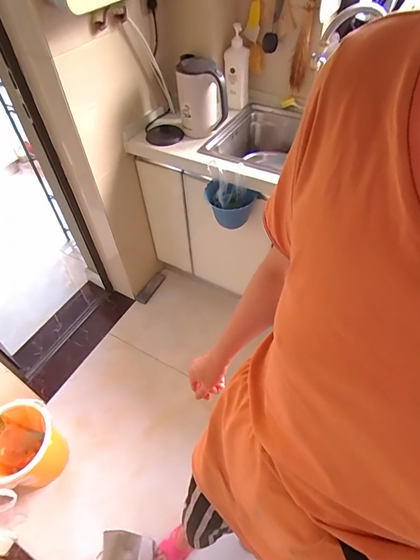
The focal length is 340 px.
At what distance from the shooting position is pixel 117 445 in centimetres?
130.7

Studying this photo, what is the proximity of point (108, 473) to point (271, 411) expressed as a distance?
3.796 ft

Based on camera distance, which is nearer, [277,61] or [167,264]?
[277,61]

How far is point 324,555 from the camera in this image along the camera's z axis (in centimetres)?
34.9

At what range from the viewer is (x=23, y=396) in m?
1.285

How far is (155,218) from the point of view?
5.483ft

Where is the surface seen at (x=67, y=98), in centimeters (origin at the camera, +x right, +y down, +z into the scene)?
(-56.0, -71.4, 134.9)

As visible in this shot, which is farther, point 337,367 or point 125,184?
point 125,184

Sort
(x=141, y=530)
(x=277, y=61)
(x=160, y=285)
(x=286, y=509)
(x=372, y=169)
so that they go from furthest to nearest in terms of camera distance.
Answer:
1. (x=160, y=285)
2. (x=277, y=61)
3. (x=141, y=530)
4. (x=286, y=509)
5. (x=372, y=169)

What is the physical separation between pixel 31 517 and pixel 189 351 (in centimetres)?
92.7

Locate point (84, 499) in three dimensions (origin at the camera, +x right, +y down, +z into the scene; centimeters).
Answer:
(-44.1, 77.3, 121.0)

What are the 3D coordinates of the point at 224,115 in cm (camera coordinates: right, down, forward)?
(5.1, -59.8, 124.8)

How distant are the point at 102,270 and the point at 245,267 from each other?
76.7cm

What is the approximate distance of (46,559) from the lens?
3.705 ft

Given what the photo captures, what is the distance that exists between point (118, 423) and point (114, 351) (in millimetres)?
347

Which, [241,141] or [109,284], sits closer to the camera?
[241,141]

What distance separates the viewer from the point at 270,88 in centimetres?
142.8

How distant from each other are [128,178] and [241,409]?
1195mm

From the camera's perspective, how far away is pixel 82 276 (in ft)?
6.447

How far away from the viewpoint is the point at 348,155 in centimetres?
23.1

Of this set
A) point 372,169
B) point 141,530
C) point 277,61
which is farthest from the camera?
point 277,61

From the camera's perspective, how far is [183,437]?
1367 millimetres

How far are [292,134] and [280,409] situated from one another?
1549mm
